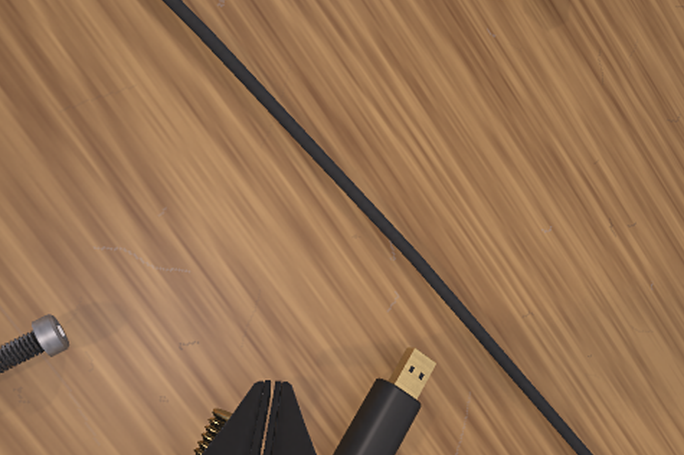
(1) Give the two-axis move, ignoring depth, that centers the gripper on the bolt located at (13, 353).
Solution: Left: 5.7 centimetres; up: 1.3 centimetres
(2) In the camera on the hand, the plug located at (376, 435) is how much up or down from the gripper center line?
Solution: Down: 1.7 centimetres
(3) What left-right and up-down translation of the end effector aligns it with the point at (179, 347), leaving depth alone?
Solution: Left: 2.5 centimetres; up: 0.6 centimetres
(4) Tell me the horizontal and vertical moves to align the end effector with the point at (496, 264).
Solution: Right: 6.8 centimetres; up: 1.7 centimetres
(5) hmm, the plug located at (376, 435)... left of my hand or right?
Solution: Right
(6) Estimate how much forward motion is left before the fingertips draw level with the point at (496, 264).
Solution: 4.6 centimetres
